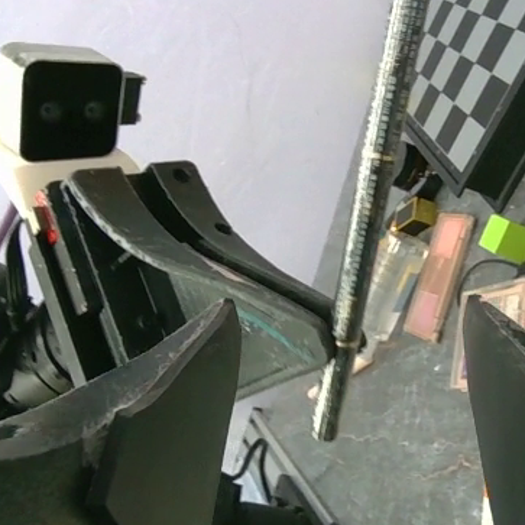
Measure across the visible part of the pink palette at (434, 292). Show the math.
True size ≈ 10.6 cm
Opposite edges: (420, 337), (459, 213)
Size in the image = √((459 − 420)² + (337 − 213)²) = 130 px
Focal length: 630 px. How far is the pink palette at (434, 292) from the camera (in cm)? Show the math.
Depth = focal length × true size / size in the image = 630 × 10.6 / 130 = 51.4 cm
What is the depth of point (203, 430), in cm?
11.3
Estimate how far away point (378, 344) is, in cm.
57.8
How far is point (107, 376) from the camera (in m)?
0.097
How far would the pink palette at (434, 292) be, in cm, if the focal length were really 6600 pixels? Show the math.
Depth = focal length × true size / size in the image = 6600 × 10.6 / 130 = 538.2 cm
